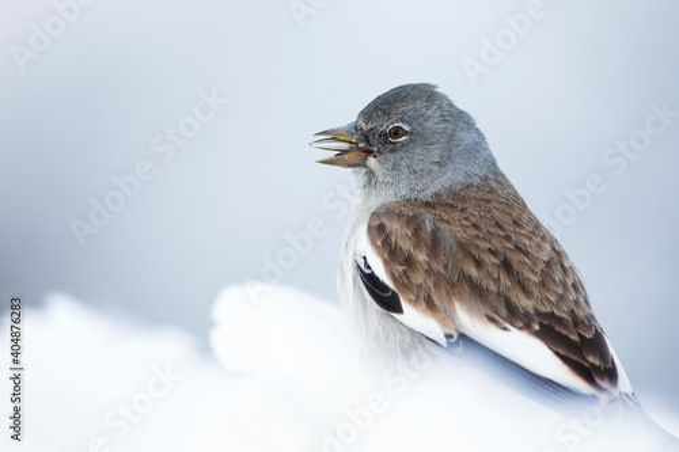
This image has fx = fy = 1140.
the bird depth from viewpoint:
9.7 inches
